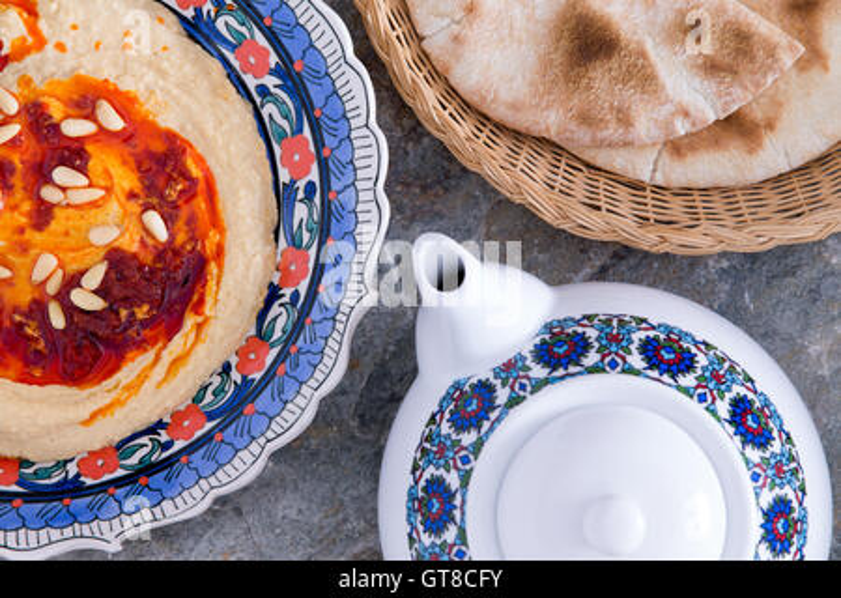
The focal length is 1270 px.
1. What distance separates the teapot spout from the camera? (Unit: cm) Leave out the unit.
45.7
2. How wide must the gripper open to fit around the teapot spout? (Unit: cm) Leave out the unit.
4.4
